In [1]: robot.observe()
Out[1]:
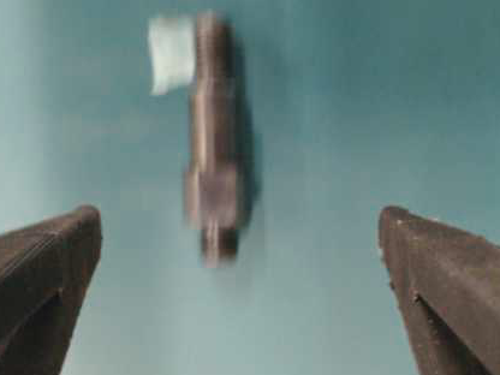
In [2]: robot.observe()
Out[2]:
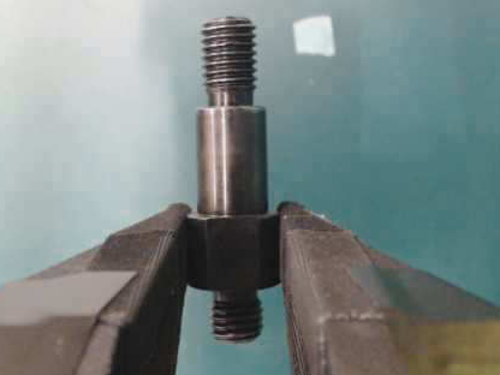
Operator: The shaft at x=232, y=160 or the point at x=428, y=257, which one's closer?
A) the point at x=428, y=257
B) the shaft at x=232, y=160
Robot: B) the shaft at x=232, y=160
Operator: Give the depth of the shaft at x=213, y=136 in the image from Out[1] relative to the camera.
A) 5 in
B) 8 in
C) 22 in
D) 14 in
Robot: B) 8 in
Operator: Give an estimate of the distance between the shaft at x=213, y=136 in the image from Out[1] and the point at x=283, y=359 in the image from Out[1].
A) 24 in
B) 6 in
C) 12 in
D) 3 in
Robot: D) 3 in
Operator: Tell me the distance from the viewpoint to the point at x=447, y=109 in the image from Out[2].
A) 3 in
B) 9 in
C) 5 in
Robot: B) 9 in
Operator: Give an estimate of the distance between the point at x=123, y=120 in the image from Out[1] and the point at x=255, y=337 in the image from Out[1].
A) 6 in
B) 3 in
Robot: B) 3 in
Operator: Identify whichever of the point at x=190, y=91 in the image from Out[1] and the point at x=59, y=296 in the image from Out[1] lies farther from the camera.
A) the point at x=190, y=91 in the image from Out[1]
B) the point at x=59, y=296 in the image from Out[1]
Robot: A) the point at x=190, y=91 in the image from Out[1]
